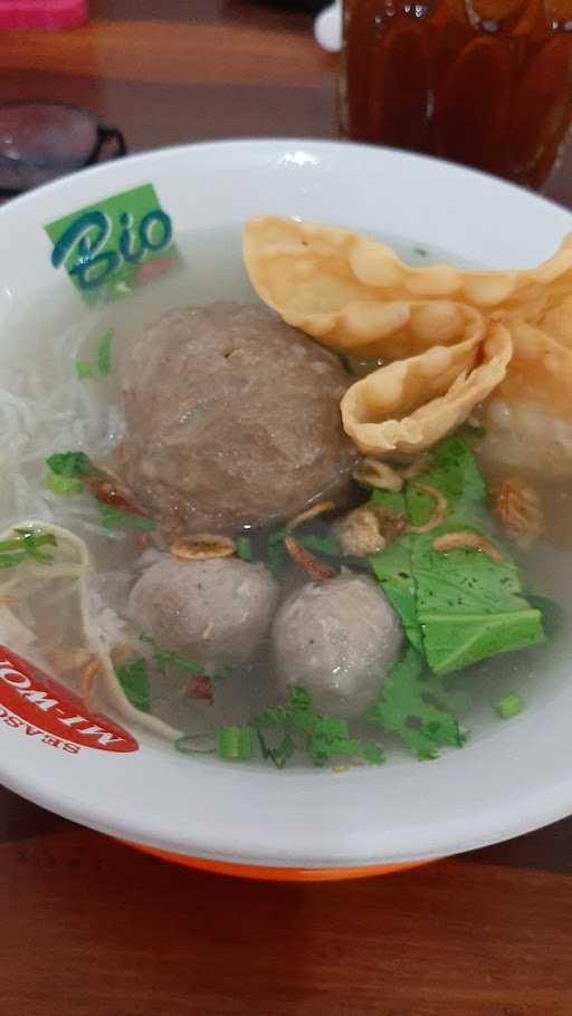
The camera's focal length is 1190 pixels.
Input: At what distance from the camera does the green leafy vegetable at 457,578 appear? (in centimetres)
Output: 32 centimetres
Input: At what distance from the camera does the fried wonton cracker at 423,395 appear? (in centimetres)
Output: 35 centimetres
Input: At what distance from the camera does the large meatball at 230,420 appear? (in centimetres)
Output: 33 centimetres
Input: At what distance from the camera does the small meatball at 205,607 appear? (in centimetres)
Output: 31 centimetres
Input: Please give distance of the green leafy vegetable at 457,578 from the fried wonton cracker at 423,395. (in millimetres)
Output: 59 millimetres
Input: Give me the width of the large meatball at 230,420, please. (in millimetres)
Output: 68 millimetres
